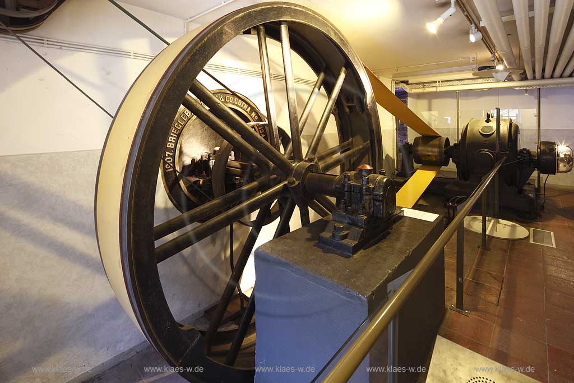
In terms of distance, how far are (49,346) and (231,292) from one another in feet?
3.54

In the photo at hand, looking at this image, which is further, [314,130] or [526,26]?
[314,130]

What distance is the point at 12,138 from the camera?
58.1 inches

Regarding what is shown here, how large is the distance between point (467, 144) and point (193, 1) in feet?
11.1

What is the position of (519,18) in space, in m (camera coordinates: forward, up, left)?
(2.33, 1.32, -1.77)

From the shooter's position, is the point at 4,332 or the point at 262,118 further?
the point at 262,118

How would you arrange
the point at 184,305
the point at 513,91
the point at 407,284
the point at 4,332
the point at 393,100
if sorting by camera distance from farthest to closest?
the point at 513,91, the point at 393,100, the point at 184,305, the point at 4,332, the point at 407,284

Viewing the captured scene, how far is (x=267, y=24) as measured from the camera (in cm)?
159

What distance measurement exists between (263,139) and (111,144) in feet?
2.02

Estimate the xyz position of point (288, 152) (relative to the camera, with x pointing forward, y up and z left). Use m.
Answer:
(1.64, 0.21, -0.01)

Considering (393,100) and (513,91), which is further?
(513,91)

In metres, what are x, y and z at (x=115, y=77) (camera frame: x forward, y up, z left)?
(1.80, 0.68, 1.01)

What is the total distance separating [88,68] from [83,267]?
112cm

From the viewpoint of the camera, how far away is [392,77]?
546 centimetres

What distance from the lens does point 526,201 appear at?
3785mm

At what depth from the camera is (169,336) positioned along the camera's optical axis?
1.01 meters

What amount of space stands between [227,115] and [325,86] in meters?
1.26

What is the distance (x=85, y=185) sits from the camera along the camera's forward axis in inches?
69.1

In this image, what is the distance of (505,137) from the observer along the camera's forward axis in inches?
138

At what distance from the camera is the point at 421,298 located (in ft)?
4.67

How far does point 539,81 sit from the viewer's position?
15.9 feet

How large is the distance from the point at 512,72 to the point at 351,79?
11.5 feet

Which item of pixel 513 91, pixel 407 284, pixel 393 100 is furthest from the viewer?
pixel 513 91
